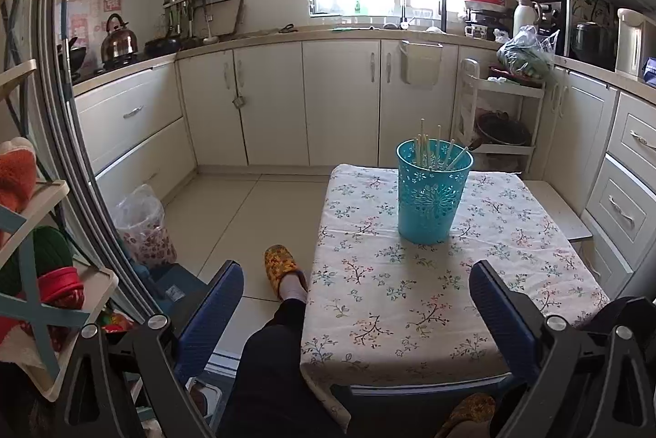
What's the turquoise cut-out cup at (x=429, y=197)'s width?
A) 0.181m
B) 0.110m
B
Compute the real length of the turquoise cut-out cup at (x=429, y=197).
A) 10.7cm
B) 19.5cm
B
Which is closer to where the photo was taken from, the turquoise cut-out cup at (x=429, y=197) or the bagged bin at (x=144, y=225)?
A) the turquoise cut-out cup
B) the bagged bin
A
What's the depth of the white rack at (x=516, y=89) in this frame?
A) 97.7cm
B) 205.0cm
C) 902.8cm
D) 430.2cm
A
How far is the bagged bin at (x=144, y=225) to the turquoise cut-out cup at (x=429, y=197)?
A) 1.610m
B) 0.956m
B
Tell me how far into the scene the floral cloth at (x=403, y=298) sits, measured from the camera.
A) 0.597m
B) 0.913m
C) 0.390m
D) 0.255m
C
